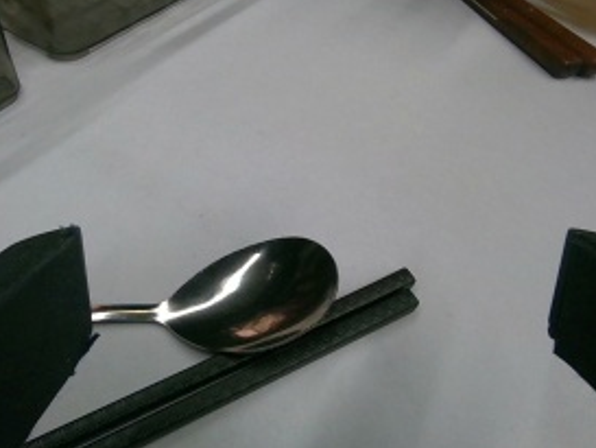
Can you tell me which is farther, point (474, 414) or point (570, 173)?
point (570, 173)

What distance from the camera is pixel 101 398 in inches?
4.90

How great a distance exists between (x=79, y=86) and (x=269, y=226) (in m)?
0.11

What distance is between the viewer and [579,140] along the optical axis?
23.5 centimetres

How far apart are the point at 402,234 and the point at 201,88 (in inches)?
4.42

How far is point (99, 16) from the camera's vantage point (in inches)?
8.30

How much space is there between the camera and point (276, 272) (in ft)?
0.46

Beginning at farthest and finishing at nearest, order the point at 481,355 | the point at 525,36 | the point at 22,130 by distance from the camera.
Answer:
the point at 525,36, the point at 22,130, the point at 481,355

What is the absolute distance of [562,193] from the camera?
20.8cm

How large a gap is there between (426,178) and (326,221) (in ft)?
0.17

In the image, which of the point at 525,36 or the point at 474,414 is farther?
the point at 525,36

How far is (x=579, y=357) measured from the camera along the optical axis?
8.2 centimetres

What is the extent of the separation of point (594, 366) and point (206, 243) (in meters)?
0.12

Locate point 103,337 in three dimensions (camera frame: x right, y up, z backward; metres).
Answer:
(-0.056, -0.033, -0.135)

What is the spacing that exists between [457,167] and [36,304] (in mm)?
181

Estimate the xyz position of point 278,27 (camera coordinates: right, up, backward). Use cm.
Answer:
(-1.1, 10.9, -26.0)

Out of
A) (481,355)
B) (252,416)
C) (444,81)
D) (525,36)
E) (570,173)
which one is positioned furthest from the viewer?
(525,36)

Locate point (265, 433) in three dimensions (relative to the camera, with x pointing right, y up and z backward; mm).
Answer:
(-9, -55, -126)

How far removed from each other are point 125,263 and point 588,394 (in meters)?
0.15

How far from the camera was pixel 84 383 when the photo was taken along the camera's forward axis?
0.413ft

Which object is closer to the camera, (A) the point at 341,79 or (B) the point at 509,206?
(B) the point at 509,206

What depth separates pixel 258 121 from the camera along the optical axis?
8.12 inches

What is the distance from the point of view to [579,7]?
0.30 m
